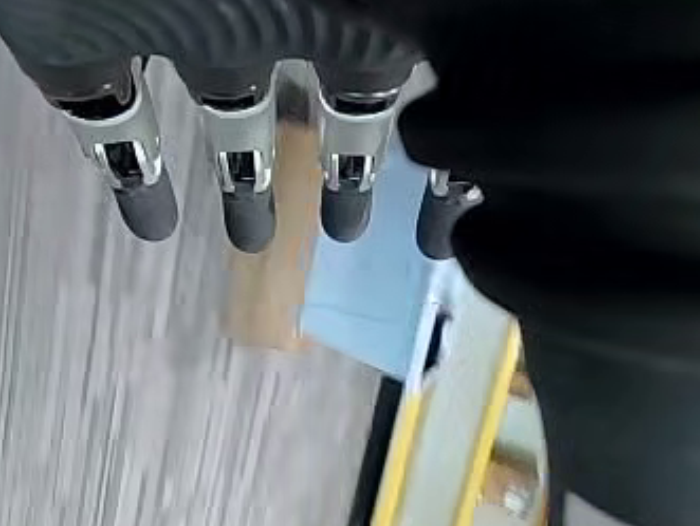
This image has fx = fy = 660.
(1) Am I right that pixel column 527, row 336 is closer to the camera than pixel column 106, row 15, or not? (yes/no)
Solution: yes
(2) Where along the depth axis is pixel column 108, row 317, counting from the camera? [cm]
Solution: approximately 91 centimetres
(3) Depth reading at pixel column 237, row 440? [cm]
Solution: approximately 140 centimetres
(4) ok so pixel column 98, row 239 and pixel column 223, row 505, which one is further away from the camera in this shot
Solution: pixel column 223, row 505
